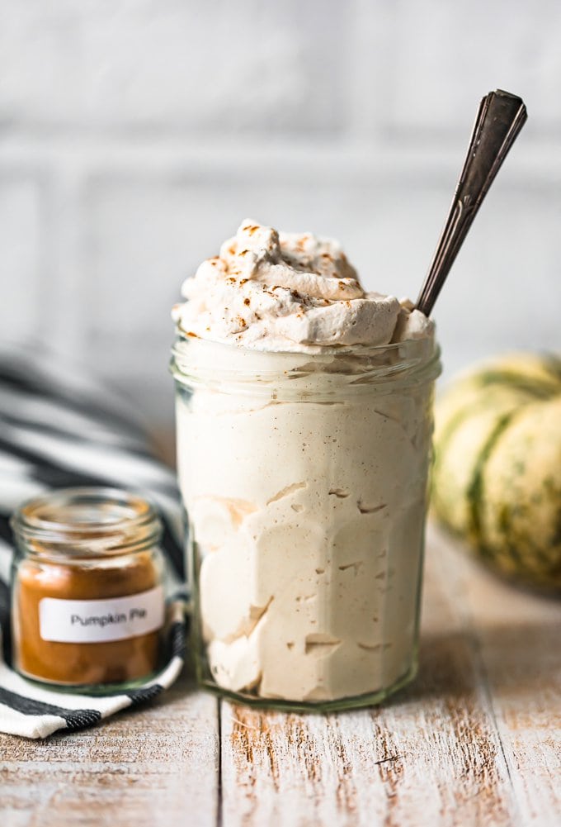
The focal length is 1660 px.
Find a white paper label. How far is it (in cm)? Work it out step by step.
Pixel: (101, 617)
Edge pixels: (39, 624), (162, 612)
Size in the image = sqrt((162 - 39)^2 + (624 - 612)^2) = 124 px
Actual size: about 4.0 cm
Distance = focal length * actual size / size in the image = 1660 * 4.0 / 124 = 53.5 cm
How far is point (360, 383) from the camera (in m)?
0.508
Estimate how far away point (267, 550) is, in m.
0.520
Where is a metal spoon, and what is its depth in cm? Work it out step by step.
Pixel: (473, 182)
Edge pixels: (422, 311), (510, 94)
Size in the image = sqrt((510 - 422)^2 + (311 - 94)^2) = 234 px
Actual size: about 7.2 cm
Distance = focal length * actual size / size in the image = 1660 * 7.2 / 234 = 51.1 cm
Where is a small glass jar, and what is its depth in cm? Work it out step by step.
Pixel: (304, 519)
Edge pixels: (304, 353), (308, 707)
Size in the image = sqrt((308 - 304)^2 + (707 - 353)^2) = 354 px
Actual size: about 11.1 cm
Distance = focal length * actual size / size in the image = 1660 * 11.1 / 354 = 52.1 cm
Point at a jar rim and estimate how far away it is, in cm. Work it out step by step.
Pixel: (304, 364)
Edge pixels: (172, 362), (440, 362)
Size in the image = 440 - 172 = 268 px
Actual size: about 8.2 cm
Distance = focal length * actual size / size in the image = 1660 * 8.2 / 268 = 50.8 cm
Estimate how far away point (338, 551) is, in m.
0.521
